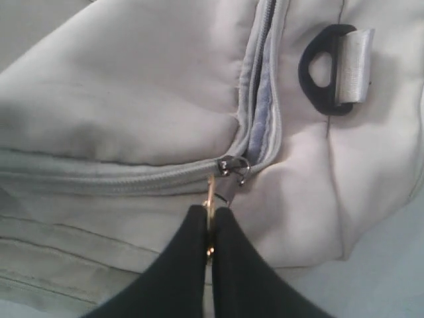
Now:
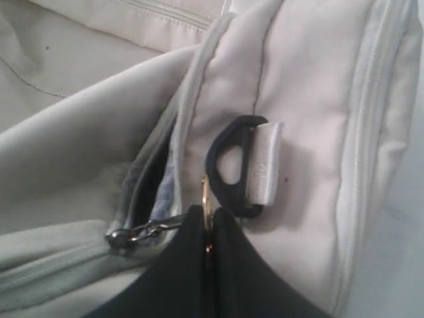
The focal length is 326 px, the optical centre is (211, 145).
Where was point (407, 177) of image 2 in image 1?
out of view
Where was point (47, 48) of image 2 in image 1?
out of view
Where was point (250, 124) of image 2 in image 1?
[338, 32]
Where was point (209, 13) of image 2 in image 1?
out of view
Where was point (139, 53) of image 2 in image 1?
out of view
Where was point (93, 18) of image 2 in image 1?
out of view
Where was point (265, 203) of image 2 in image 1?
[358, 100]
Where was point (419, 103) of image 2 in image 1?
out of view
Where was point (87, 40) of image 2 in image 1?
out of view
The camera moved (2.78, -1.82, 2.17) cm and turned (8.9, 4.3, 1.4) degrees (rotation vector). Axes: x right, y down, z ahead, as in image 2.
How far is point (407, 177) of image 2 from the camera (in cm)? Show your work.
Same point in image 1: out of view, so can't triangulate
Estimated depth: about 29.3 cm
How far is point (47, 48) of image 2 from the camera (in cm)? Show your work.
Same point in image 1: out of view, so can't triangulate
Estimated depth: about 28.0 cm
